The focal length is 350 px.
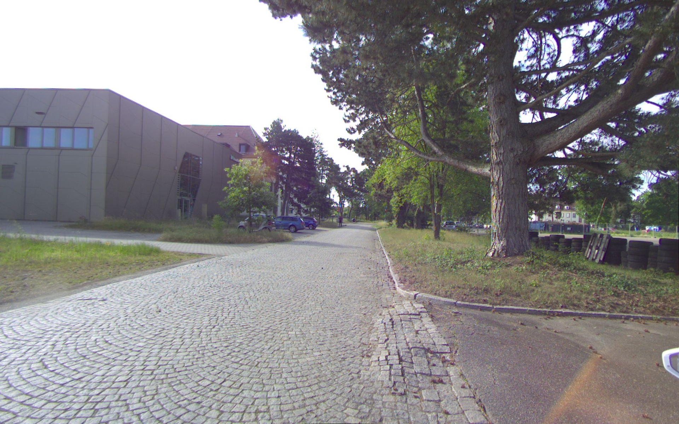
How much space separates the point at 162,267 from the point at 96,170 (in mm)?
23212

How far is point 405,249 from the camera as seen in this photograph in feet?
42.1

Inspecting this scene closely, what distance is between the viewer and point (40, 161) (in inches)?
1062

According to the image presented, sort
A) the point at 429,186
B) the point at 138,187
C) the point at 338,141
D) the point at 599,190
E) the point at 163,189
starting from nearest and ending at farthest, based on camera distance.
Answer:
the point at 599,190, the point at 429,186, the point at 138,187, the point at 163,189, the point at 338,141

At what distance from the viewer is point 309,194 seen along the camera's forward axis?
202 feet

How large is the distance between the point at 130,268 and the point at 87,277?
58.1 inches

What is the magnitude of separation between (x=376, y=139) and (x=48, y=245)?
1254 centimetres

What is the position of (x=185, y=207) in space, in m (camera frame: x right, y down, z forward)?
(-17.30, -0.79, 38.53)

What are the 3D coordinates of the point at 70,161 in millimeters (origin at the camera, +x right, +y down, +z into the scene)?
(-20754, -3906, 26568)

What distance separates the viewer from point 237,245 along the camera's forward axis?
15768 mm

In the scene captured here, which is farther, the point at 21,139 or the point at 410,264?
the point at 21,139

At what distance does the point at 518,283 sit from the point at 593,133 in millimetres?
8918

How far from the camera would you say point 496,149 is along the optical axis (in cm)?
956

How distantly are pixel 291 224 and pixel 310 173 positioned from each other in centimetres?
3047

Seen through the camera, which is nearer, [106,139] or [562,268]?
[562,268]

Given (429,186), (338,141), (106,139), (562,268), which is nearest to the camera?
(562,268)

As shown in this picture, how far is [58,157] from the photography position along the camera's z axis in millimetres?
26931

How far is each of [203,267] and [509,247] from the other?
26.3 feet

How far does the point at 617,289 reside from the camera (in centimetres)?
644

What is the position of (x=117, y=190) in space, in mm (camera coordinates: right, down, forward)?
(-18120, -1841, 28134)

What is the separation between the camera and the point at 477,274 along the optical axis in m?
7.38

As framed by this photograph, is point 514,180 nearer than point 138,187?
Yes

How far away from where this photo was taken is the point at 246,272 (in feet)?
28.2
